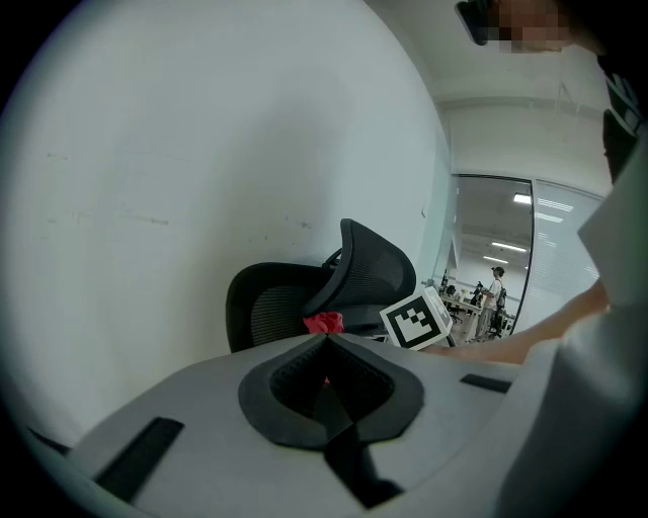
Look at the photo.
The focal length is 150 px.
Camera distance of the cloth at pixel (325, 322)?
[1] 14.3 cm
[2] 24.5 cm

[2]

Camera distance of the surface at (379, 122)?
[1] 42.9 cm
[2] 29.2 cm

[1]

Camera distance of the surface at (342, 255)?
[1] 19.8 cm
[2] 12.6 cm
[3] 8.0 cm

[1]

Camera distance of the surface at (191, 339)?
[1] 10.4 cm
[2] 5.0 cm
[3] 21.7 cm

[3]

